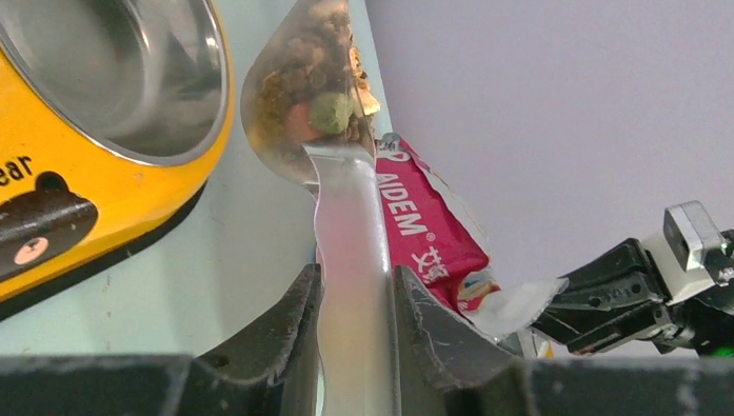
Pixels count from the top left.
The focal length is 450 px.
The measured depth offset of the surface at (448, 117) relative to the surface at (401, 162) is 36.7 cm.
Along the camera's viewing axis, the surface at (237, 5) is 38.5 cm out.
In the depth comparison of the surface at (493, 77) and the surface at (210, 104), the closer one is the surface at (210, 104).
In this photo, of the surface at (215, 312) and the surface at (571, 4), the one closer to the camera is the surface at (215, 312).
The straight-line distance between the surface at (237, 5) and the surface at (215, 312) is 25.5 cm.
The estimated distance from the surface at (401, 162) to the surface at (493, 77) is 42.1 cm.
